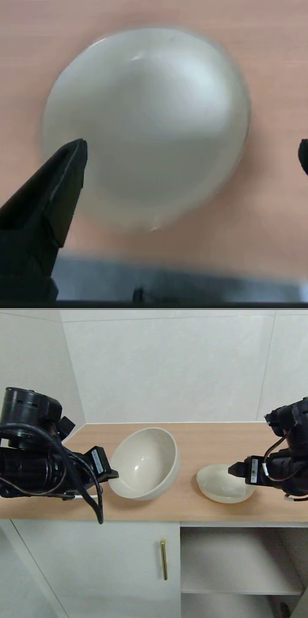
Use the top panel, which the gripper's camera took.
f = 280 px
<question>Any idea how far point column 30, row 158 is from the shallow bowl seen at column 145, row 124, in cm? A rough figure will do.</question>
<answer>10 cm.</answer>
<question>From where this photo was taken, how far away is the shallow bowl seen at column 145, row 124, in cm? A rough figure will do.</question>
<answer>23 cm.</answer>
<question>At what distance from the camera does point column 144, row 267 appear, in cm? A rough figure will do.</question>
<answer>19 cm.</answer>
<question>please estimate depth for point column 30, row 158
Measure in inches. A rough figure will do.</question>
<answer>10 in.</answer>
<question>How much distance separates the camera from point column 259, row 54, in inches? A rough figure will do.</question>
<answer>9 in.</answer>
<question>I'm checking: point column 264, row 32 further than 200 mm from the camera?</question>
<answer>Yes.</answer>
